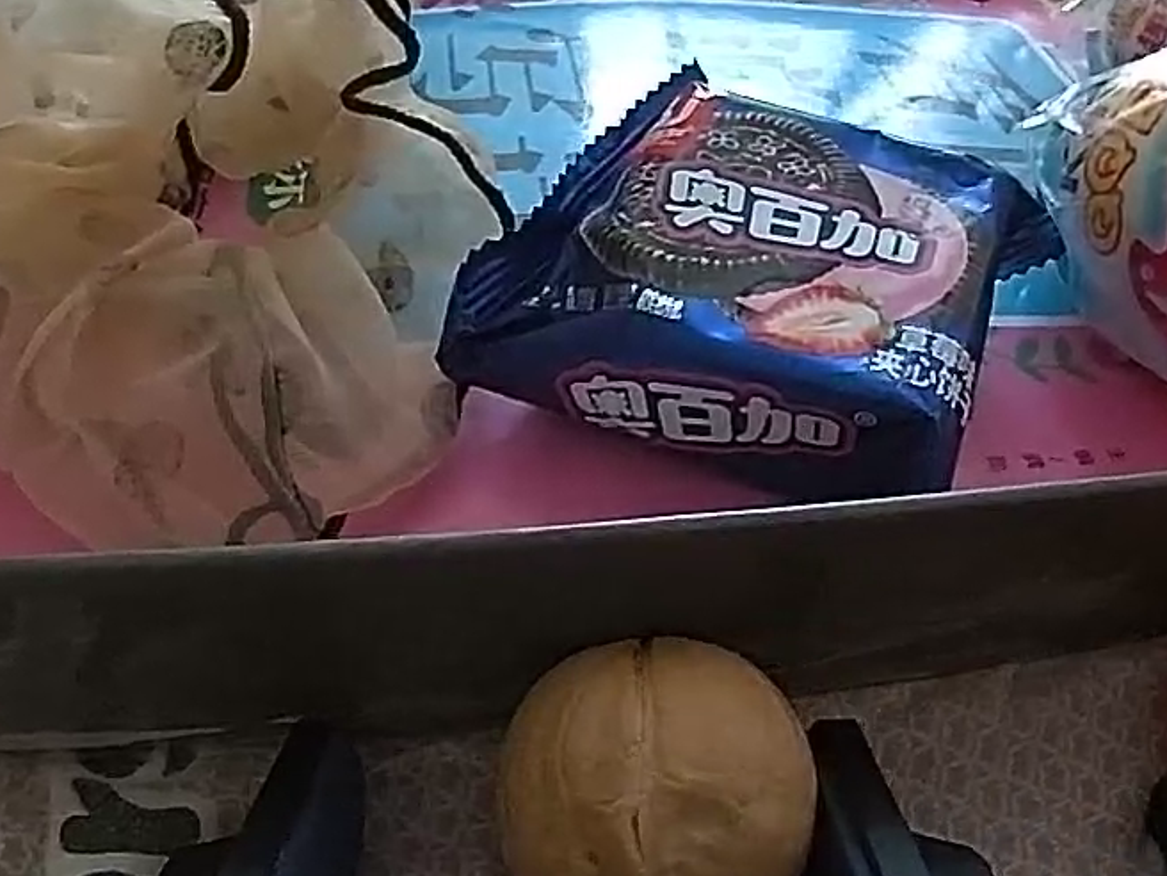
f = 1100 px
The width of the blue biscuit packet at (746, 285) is 6.0 centimeters.
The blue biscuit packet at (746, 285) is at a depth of 13.3 centimeters.
